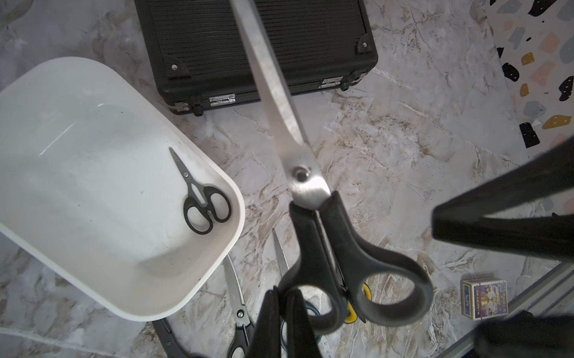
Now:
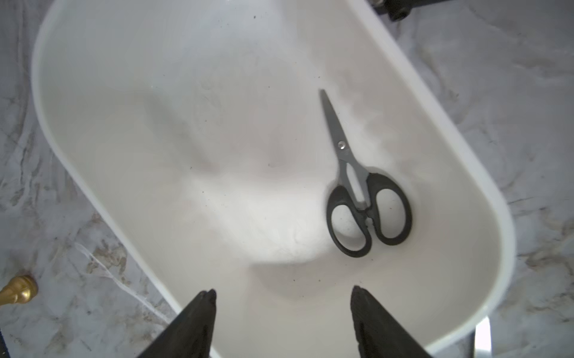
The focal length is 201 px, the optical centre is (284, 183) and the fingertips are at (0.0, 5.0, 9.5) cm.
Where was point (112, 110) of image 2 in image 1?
out of view
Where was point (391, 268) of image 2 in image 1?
[226, 236]
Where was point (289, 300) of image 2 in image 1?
[170, 279]
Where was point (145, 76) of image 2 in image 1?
[30, 147]
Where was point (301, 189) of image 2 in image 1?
[166, 203]
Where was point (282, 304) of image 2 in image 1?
[165, 282]
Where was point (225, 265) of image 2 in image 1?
[118, 266]
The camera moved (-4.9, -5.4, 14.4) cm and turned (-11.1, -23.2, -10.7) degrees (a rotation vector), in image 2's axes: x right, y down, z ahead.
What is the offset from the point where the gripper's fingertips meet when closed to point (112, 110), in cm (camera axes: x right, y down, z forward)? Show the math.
Same point in image 1: out of view, so can't triangulate
Estimated depth ≈ 14.3 cm
Right of the camera ≈ -12.2 cm
Down from the camera ≈ -4.9 cm
From the fingertips = (right, down, depth) - fingertips = (-12.2, -4.9, 14.3) - (0.0, 5.0, 9.5) = (-12.2, -9.9, 4.8) cm
Is that point where the fingertips would close? no
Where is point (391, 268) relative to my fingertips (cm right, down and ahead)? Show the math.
Same point in image 1: (226, 236)
Lens distortion: small
With the camera's turn undone = (226, 236) rotated by (11.1, 23.2, 10.7) degrees = (305, 191)
Parallax in x = 305 - 391 = -86 px
Pixels from centre = 305 - 284 = 21 px
Depth = (focal length * move right - pixels from centre * move ahead) / parallax = (201 * (-4.9) - 21 * 14.4) / (-86) = (-984.9 - 302.4) / (-86) = -1287.3 / (-86) = 15.0 cm
Right of the camera ≈ 8.0 cm
Down from the camera ≈ 5.9 cm
From the fingertips = (right, down, depth) - fingertips = (8.0, 5.9, 15.0) - (0.0, 5.0, 9.5) = (8.0, 0.9, 5.5) cm
Is that point where the fingertips would close? no
